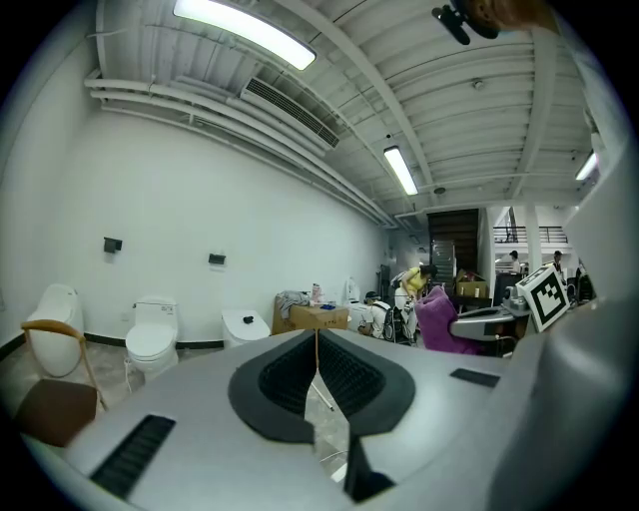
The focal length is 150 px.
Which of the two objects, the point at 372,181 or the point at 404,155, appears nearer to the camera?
the point at 404,155

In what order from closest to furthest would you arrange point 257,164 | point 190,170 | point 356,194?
point 190,170 → point 257,164 → point 356,194

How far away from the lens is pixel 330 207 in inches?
104.29

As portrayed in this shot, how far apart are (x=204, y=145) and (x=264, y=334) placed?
83.61 inches

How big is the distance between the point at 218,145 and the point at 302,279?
212.5 centimetres

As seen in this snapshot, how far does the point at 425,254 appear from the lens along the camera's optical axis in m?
3.761

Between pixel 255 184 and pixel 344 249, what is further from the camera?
pixel 344 249

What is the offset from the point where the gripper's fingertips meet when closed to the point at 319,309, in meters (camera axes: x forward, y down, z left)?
(1.473, 0.505, -0.035)

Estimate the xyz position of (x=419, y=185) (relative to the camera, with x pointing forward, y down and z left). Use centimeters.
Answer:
(233.7, -137.7, -194.4)

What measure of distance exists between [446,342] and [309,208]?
7.680 feet

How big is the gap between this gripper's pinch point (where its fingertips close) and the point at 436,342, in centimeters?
24.0

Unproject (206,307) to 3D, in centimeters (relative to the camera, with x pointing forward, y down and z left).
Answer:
(139.1, 54.0, 119.5)

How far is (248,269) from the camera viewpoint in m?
1.713

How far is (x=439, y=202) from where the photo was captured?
2.611 metres

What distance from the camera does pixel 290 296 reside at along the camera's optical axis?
68.91 inches

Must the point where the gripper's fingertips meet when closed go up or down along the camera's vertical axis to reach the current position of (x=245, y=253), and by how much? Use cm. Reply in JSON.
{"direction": "up", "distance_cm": 11.8}

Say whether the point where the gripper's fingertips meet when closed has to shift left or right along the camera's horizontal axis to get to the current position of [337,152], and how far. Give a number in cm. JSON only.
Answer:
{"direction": "right", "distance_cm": 32.3}

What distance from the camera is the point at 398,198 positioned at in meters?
2.949

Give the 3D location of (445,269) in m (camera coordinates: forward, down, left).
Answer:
(2.620, 0.244, -2.753)

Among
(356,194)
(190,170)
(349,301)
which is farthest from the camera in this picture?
(349,301)

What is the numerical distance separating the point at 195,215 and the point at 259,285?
43.09 inches

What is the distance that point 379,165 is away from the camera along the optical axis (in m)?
2.085

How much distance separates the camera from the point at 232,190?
154.2 centimetres

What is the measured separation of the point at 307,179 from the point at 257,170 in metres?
0.754

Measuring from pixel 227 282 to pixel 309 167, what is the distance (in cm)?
180.6

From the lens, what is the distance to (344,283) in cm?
294.2

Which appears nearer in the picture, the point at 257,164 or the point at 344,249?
the point at 257,164
